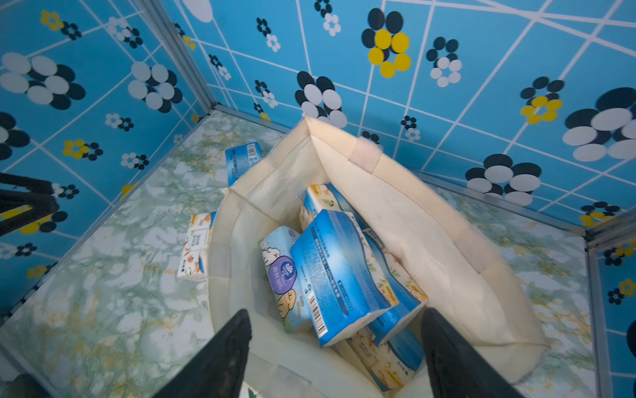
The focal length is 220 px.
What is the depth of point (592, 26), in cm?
29.9
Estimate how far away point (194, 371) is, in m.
0.063
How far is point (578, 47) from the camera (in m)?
0.319
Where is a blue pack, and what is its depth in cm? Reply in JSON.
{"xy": [347, 301], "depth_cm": 24.6}
